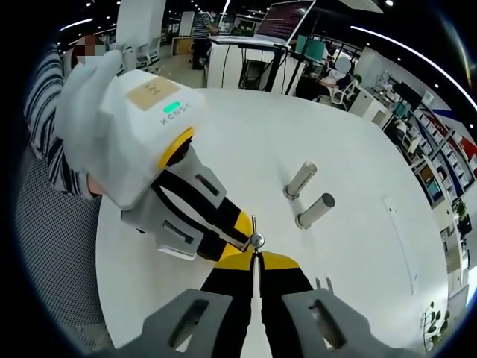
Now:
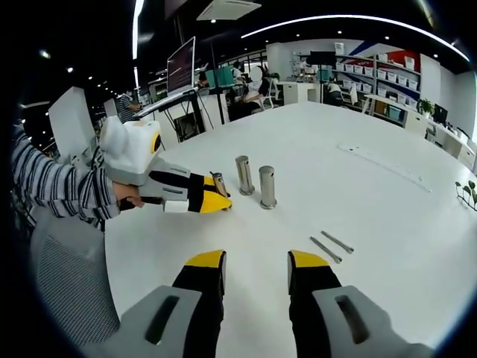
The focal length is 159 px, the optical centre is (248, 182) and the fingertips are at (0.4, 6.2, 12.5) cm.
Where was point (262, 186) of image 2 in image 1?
[312, 207]
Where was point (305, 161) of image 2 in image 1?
[352, 195]
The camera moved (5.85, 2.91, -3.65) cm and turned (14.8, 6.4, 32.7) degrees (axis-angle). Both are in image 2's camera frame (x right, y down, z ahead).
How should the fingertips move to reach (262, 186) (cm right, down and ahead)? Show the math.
In image 1: (312, 207)
Lens distortion: too large to triangulate
Depth by eye: about 21.8 cm
Right of the camera = (x - centre x) * depth / focal length = (262 - 248) * 21.8 / 159 = 1.9 cm
Down from the camera = (y - centre y) * depth / focal length = (186 - 182) * 21.8 / 159 = 0.5 cm
Offset = (right, down, depth) - fingertips = (1.9, 0.5, 21.8) - (0.4, 6.2, 12.5) = (1.5, -5.7, 9.3) cm
Is that point where the fingertips would close? no
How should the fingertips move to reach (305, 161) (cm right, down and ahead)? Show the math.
In image 1: (352, 195)
Lens distortion: too large to triangulate
Depth by eye: about 32.9 cm
Right of the camera: about 12.5 cm
Down from the camera: about -4.6 cm
Offset = (right, down, depth) - fingertips = (12.5, -4.6, 32.9) - (0.4, 6.2, 12.5) = (12.1, -10.8, 20.4) cm
Is that point where the fingertips would close? no
